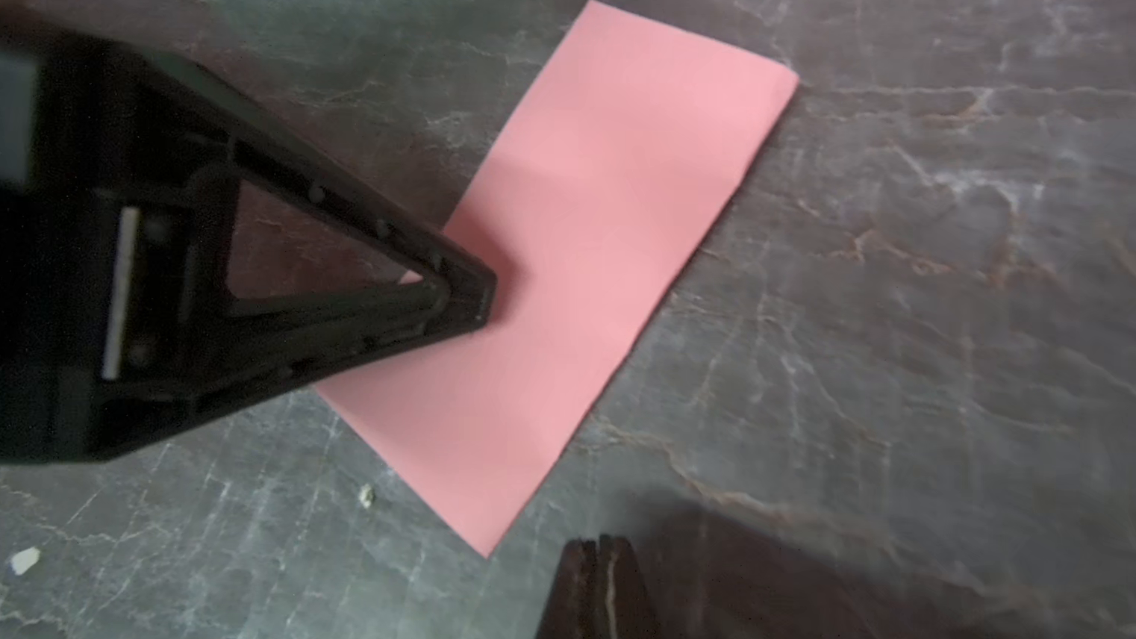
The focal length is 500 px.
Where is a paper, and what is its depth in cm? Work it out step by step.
Pixel: (614, 166)
Edges: (400, 475), (707, 40)
Size in pixels = sqrt((707 - 400)**2 + (475 - 40)**2) = 532 px
Real size ~ 15.5 cm
Depth = focal length * real size / size in pixels = 500 * 15.5 / 532 = 14.6 cm
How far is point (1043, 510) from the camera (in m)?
0.099
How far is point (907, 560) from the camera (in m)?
0.100
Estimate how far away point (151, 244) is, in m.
0.085
